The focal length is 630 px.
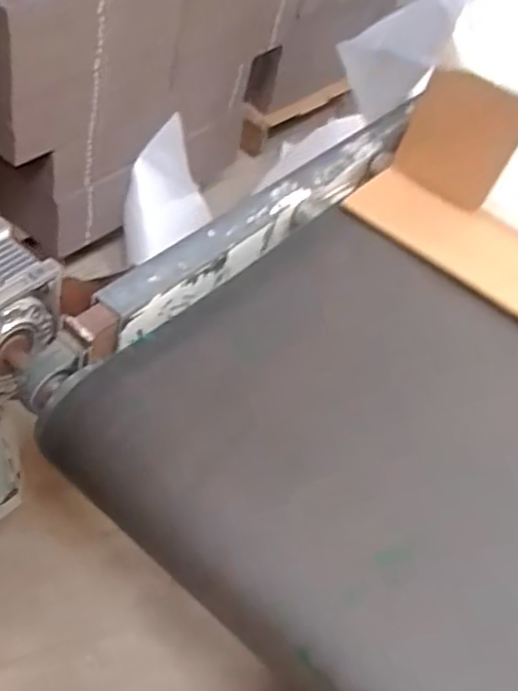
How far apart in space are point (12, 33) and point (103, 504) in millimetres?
1157

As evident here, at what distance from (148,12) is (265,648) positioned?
5.424 ft

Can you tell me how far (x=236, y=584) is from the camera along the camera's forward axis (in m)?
0.596

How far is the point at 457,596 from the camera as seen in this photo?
24.76 inches

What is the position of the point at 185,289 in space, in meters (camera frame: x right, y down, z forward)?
(-0.102, -0.063, 0.863)

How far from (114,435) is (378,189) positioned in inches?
23.64

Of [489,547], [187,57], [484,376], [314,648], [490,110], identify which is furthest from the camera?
[187,57]

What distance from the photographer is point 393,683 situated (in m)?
0.539

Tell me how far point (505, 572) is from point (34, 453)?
3.456 feet

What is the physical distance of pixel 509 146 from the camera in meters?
1.028

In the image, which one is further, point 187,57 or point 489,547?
point 187,57

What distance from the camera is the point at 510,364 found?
34.94 inches

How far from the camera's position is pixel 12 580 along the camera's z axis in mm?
1234

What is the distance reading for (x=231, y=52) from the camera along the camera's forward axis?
2057 mm

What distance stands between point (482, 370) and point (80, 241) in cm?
128.2

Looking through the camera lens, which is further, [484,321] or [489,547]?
[484,321]

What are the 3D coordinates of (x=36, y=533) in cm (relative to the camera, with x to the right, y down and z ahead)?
(-50.2, 42.6, 130.6)

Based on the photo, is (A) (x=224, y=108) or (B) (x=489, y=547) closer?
(B) (x=489, y=547)

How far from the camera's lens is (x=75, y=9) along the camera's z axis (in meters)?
1.497

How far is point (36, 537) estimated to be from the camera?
1.302 meters

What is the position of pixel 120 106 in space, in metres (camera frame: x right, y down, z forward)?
(-0.389, -0.606, 1.837)

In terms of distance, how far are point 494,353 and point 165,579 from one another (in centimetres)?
79.1

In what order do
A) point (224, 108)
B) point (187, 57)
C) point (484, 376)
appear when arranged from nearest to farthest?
1. point (484, 376)
2. point (187, 57)
3. point (224, 108)
